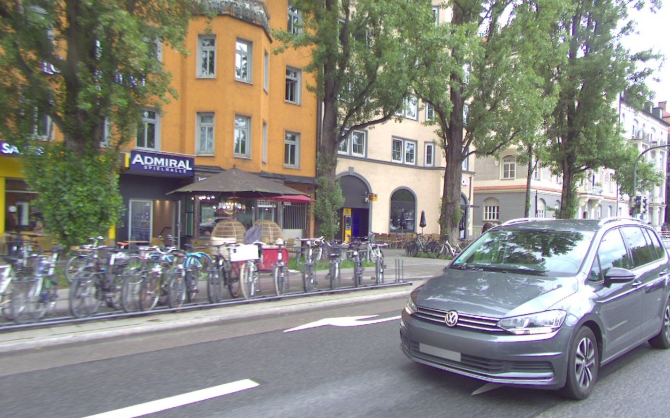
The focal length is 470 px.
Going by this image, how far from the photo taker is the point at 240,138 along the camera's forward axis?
2563cm

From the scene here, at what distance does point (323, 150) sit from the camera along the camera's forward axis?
16.6 m

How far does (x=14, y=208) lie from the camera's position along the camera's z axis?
1655cm

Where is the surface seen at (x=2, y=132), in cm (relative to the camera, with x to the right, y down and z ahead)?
(-744, -164, 1028)

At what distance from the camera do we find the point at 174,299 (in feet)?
24.7

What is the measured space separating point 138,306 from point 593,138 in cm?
2672

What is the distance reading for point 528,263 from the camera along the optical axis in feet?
16.4

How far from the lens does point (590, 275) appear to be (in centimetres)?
449

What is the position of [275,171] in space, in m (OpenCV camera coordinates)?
(-3.05, -1.87, 23.96)

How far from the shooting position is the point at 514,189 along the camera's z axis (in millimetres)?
42755

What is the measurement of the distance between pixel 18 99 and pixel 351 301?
29.3 feet

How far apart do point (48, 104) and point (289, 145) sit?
1485 centimetres

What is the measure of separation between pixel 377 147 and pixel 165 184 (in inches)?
534

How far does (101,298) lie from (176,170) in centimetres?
1256

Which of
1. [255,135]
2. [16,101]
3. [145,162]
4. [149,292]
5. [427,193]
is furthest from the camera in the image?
[427,193]

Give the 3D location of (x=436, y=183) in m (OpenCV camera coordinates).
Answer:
(6.82, -1.61, 31.80)

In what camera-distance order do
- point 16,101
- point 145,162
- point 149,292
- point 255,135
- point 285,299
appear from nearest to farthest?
point 149,292 < point 285,299 < point 16,101 < point 145,162 < point 255,135

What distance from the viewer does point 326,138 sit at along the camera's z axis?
54.4 ft

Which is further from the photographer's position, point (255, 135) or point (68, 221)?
point (255, 135)

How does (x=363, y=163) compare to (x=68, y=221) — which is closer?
(x=68, y=221)

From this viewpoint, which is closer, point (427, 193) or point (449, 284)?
point (449, 284)

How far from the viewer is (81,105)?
9.59 meters

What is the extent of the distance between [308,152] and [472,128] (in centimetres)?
871
